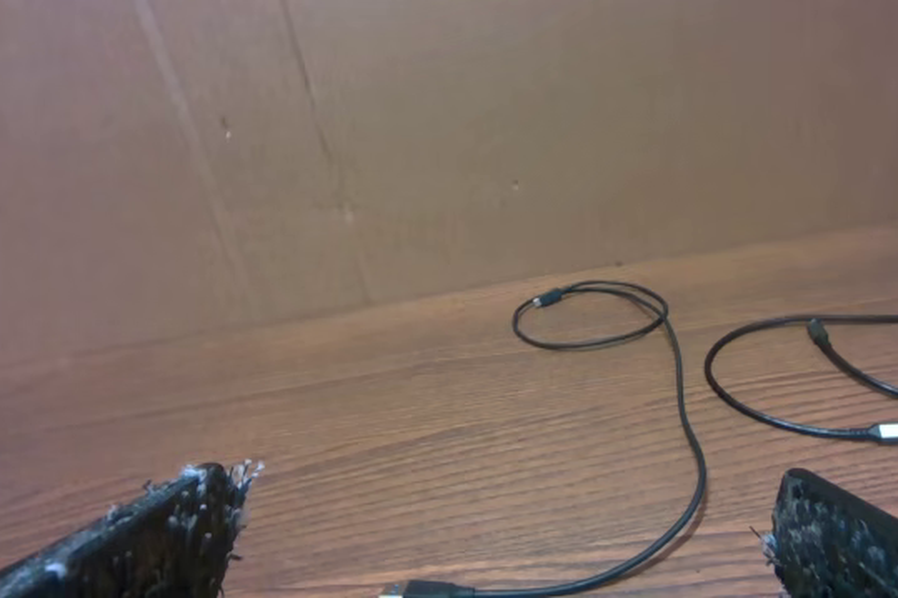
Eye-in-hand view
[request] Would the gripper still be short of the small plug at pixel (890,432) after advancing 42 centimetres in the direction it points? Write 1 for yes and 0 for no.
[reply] 0
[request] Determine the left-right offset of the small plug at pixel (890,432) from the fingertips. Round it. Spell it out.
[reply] twenty-three centimetres to the right
